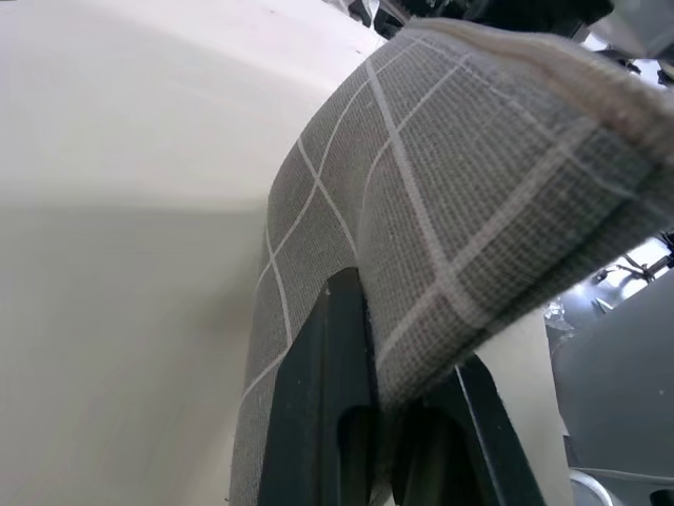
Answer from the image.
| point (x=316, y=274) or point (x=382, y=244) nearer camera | point (x=382, y=244) |
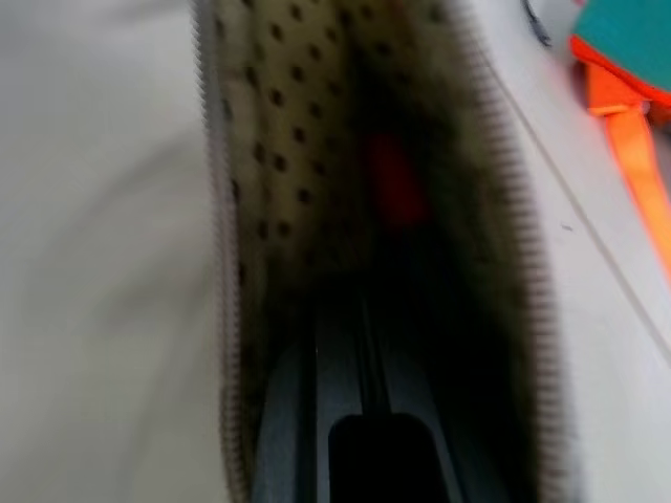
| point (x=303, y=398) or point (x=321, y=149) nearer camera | point (x=303, y=398) |
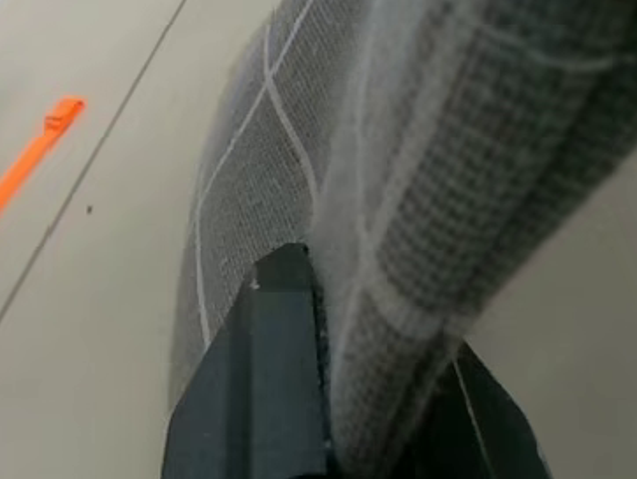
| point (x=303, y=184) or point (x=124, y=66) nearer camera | point (x=303, y=184) |
